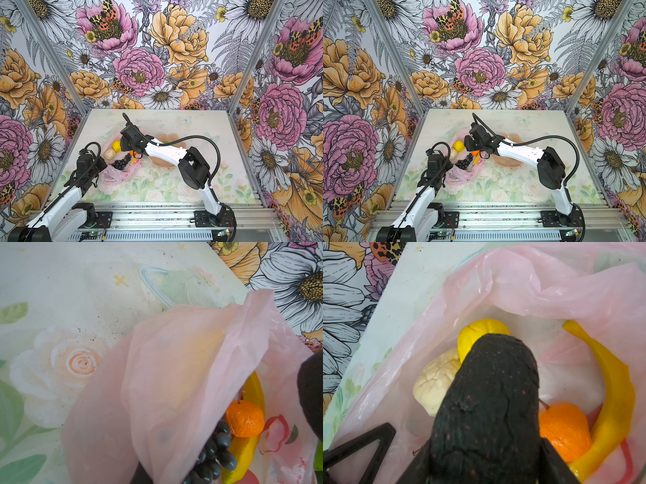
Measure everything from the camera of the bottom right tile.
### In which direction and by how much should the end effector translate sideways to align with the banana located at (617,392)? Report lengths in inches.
4.6 inches to the right, roughly.

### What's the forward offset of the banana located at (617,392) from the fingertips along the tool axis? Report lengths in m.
0.062 meters along the approach axis.

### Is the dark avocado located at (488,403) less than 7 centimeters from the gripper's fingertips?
yep

